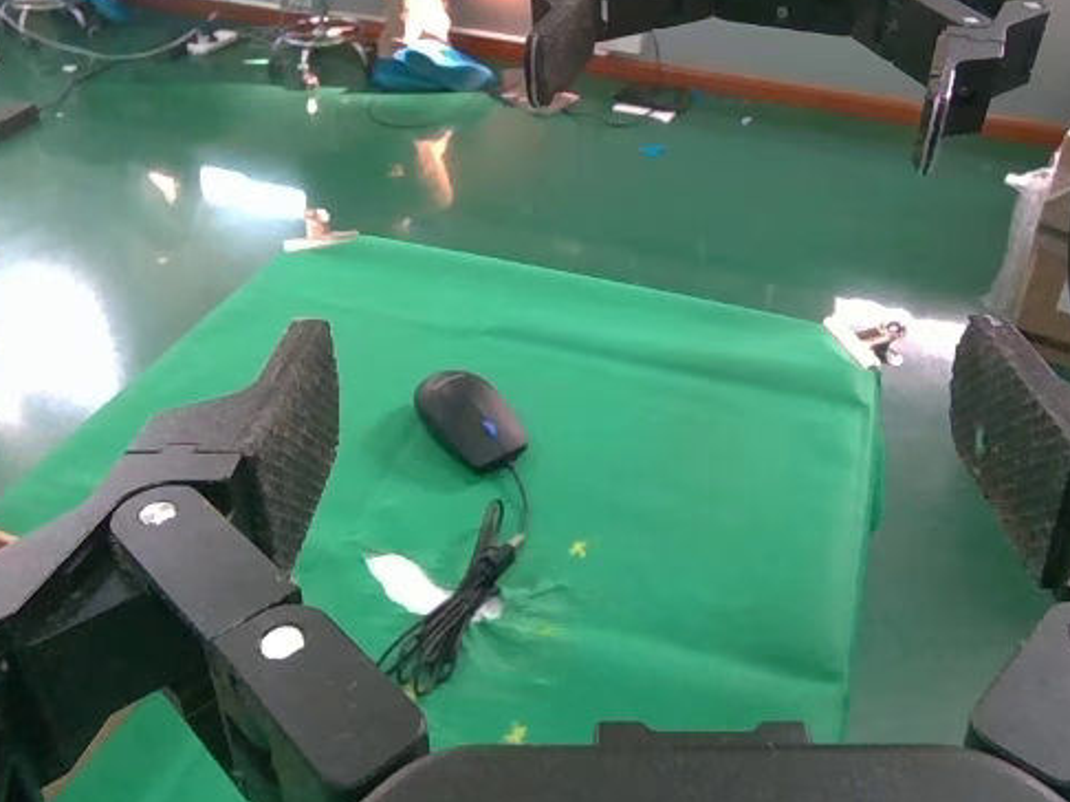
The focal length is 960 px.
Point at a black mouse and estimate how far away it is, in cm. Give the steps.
Location: (472, 415)
Endpoints: (444, 445), (498, 391)
Size in pixels = sqrt((498 - 444)^2 + (445 - 391)^2) = 76 px
True size ≈ 6.1 cm
Distance = focal length * true size / size in pixels = 960 * 6.1 / 76 = 77.1 cm
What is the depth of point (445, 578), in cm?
63.0
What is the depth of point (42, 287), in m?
2.311
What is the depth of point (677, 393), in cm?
79.6
